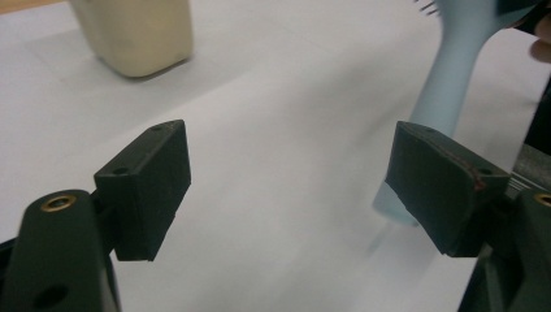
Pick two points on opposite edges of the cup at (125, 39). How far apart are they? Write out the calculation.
Physical size ≈ 9.3 cm
Edges: (86, 39), (192, 39)
Size in pixels = 192 - 86 = 106 px
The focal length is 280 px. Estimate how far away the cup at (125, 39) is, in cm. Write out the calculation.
Distance = focal length × physical size / size in pixels = 280 × 9.3 / 106 = 24.6 cm
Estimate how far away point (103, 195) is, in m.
0.073
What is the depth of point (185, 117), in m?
0.240
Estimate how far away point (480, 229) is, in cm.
7.1
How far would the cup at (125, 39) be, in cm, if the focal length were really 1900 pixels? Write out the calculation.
Distance = focal length × physical size / size in pixels = 1900 × 9.3 / 106 = 166.7 cm
